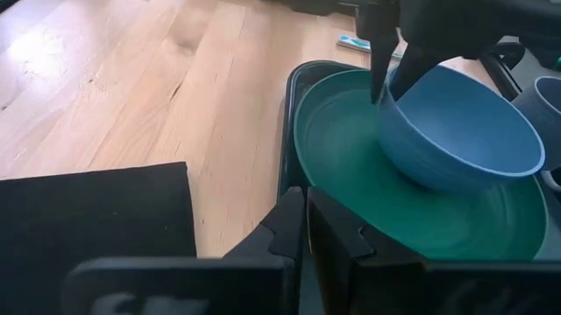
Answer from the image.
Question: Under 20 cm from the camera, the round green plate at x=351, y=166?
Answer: No.

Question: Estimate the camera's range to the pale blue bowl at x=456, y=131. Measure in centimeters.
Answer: Roughly 31.1 cm.

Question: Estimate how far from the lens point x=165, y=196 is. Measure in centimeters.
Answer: Roughly 23.4 cm.

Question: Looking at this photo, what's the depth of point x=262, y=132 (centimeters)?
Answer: Roughly 30.5 cm.

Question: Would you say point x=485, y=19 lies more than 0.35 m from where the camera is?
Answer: No.

